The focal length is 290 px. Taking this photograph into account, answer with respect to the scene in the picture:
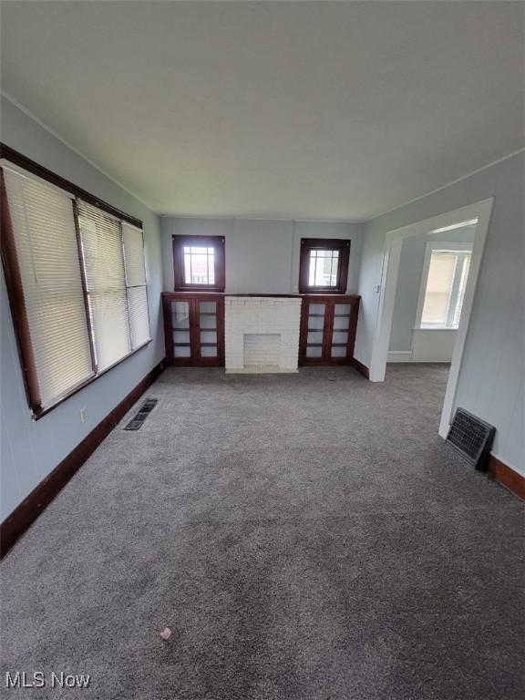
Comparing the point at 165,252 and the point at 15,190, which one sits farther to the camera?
the point at 165,252

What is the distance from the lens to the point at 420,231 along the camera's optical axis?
335cm

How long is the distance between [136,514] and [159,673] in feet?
2.97

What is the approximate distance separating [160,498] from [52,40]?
2524mm

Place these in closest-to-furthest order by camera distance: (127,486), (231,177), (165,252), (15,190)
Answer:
(15,190) → (127,486) → (231,177) → (165,252)

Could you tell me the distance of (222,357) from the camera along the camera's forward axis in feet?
16.7

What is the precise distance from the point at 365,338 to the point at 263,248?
7.57 ft

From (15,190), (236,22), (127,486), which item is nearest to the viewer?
(236,22)

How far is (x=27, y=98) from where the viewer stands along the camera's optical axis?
1.62 metres

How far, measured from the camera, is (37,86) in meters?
1.50

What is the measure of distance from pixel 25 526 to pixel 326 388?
3512 millimetres

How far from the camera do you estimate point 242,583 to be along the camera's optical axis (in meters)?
1.49

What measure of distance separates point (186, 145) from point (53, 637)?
2.92m

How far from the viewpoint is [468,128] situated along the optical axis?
178 cm

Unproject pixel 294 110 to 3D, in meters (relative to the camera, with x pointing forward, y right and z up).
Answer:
(1.64, 0.19, 1.37)

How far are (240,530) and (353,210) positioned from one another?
160 inches

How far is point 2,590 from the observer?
4.66ft

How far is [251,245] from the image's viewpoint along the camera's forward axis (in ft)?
15.9

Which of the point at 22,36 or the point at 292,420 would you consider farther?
the point at 292,420

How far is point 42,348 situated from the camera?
1892 millimetres

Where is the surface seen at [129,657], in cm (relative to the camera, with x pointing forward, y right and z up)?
(119, -55, -128)

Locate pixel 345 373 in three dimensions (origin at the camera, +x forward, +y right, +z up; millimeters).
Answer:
(4941, 1442, -402)

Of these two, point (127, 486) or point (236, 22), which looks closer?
point (236, 22)
